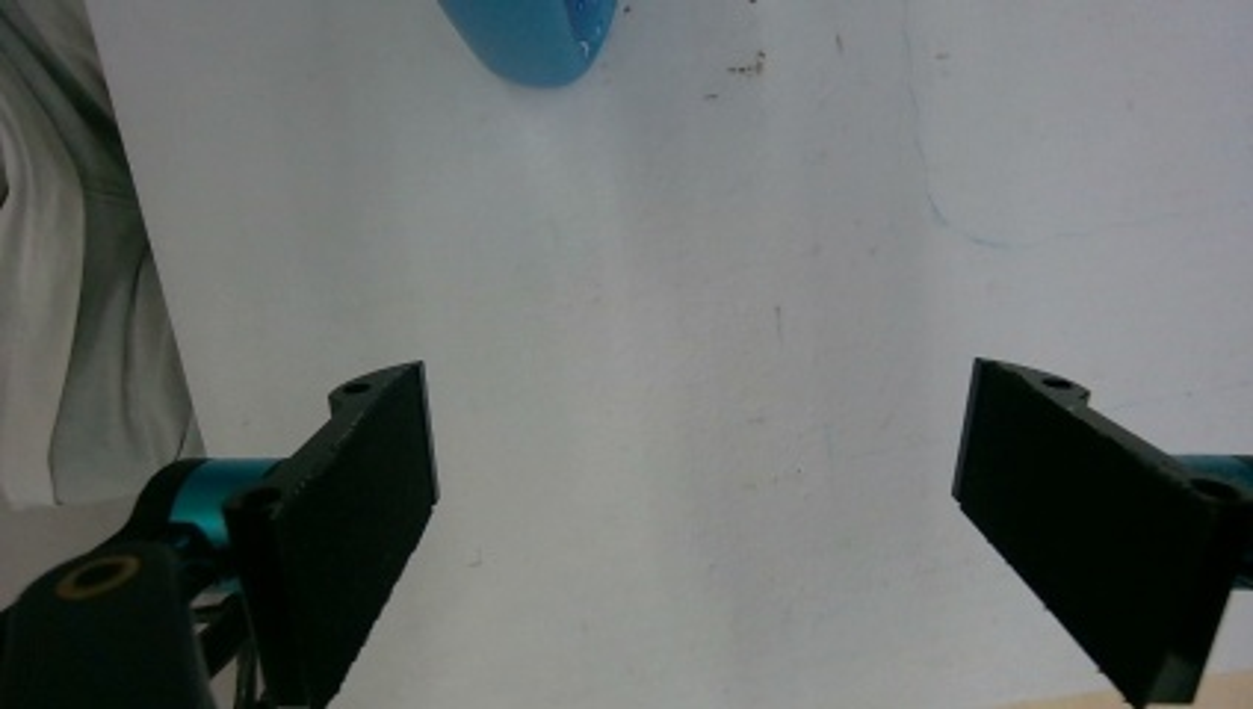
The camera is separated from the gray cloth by 359 millimetres.
